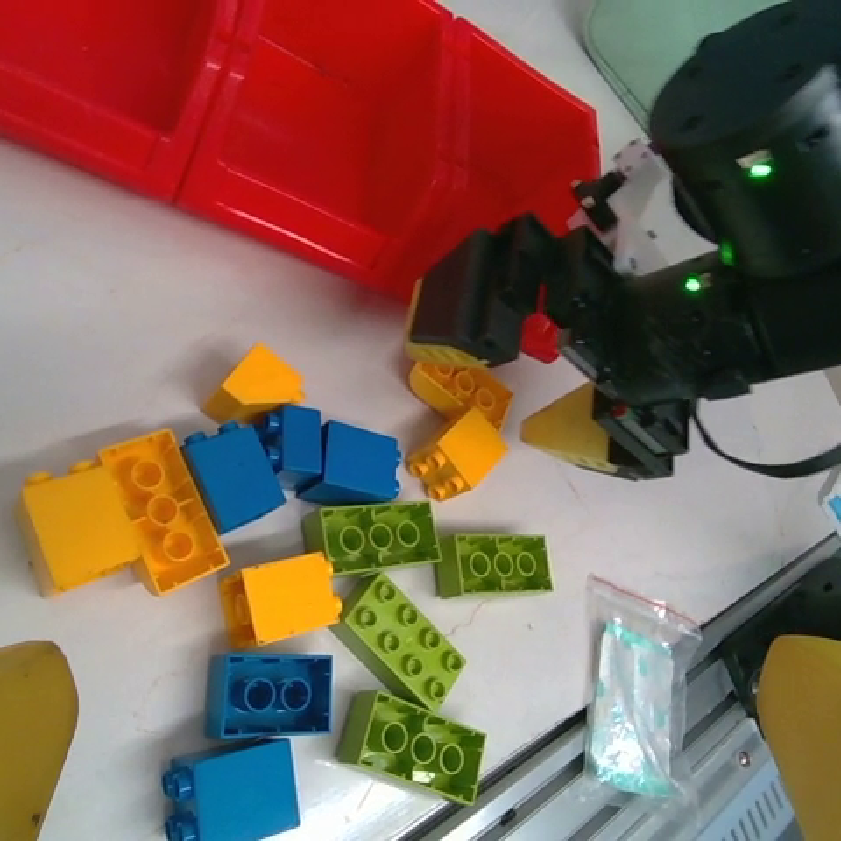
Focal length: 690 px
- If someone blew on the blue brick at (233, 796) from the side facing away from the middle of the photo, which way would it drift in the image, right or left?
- Right
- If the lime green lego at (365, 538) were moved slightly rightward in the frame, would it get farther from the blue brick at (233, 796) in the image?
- Yes
